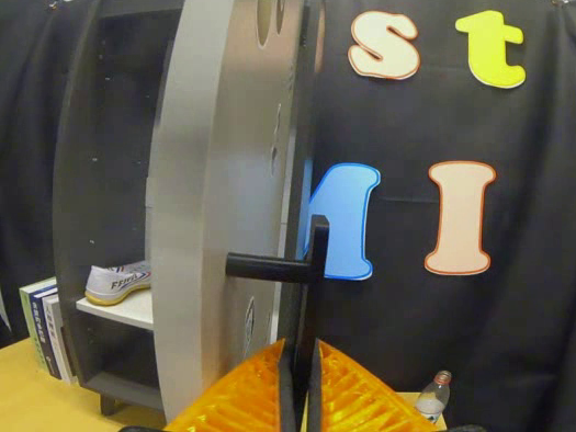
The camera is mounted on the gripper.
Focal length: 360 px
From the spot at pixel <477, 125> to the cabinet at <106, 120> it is 78.8 centimeters.
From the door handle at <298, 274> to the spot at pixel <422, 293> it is 75.7 centimeters.
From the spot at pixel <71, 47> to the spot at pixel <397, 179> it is 104.6 centimeters.
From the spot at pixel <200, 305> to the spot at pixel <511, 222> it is 83.2 centimeters.
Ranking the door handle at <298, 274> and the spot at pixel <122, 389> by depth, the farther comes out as the spot at pixel <122, 389>.
